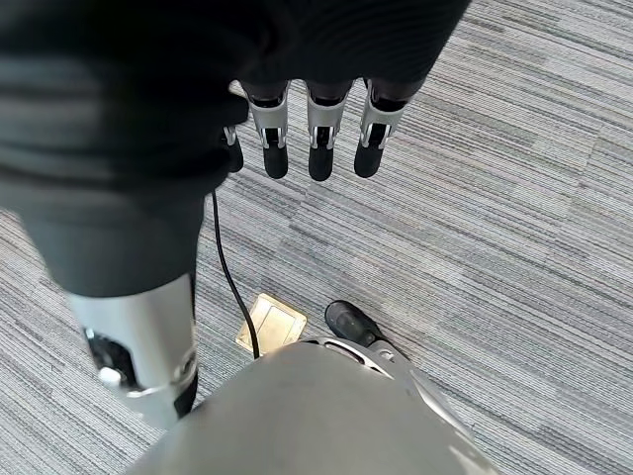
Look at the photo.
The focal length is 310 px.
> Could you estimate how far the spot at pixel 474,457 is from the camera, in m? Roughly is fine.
0.15 meters.
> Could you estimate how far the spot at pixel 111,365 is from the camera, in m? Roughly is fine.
0.07 meters.
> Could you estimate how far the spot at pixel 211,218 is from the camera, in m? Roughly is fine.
0.63 meters.
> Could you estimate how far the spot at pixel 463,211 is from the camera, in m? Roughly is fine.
0.56 meters.
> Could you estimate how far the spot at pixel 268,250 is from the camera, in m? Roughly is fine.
0.60 meters.
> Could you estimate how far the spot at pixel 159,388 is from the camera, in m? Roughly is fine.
0.08 meters.
